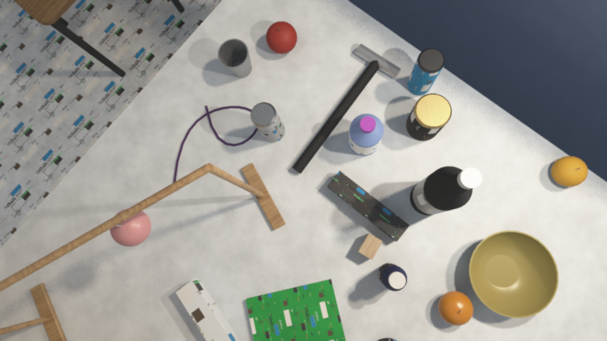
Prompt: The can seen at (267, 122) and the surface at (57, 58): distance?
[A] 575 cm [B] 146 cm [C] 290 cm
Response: [B]

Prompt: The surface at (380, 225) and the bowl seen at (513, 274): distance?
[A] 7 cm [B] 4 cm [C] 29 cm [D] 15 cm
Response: [C]

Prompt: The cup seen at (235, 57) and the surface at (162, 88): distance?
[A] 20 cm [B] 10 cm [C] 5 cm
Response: [A]

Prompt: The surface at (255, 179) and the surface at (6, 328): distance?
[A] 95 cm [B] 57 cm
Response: [B]

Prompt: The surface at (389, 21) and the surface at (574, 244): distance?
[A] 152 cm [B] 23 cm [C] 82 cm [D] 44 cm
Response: [C]

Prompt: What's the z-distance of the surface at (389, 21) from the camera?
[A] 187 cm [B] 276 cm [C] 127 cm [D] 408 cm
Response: [C]

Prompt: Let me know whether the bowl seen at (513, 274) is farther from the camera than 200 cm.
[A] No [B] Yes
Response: [A]

